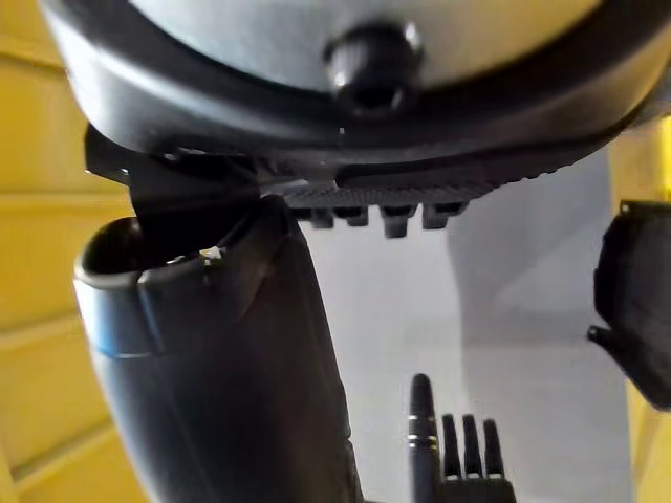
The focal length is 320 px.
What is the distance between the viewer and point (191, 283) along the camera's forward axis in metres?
0.055

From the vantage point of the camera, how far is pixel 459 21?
0.050m

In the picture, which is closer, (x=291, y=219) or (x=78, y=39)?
(x=78, y=39)

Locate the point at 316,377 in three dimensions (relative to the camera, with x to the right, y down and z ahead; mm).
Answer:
(-7, 31, 80)

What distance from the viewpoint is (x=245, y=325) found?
0.198ft

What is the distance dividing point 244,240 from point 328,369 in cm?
4.4

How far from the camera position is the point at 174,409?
0.199 feet

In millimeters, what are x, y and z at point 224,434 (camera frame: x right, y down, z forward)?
(-24, 37, 66)

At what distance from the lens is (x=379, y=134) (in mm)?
58

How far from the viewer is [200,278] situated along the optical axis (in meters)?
0.056

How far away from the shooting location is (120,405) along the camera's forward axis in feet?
0.209

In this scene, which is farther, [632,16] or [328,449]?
[328,449]

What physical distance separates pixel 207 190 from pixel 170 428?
0.049 metres

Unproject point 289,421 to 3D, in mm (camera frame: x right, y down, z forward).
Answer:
(-12, 38, 74)

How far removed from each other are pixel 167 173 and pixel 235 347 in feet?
0.131

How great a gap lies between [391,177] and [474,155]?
19 mm

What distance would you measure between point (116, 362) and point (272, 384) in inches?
1.17

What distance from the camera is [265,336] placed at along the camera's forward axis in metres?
0.064

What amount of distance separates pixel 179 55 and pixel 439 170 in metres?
0.055

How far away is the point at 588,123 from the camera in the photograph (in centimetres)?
6.2

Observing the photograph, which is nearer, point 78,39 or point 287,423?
point 78,39
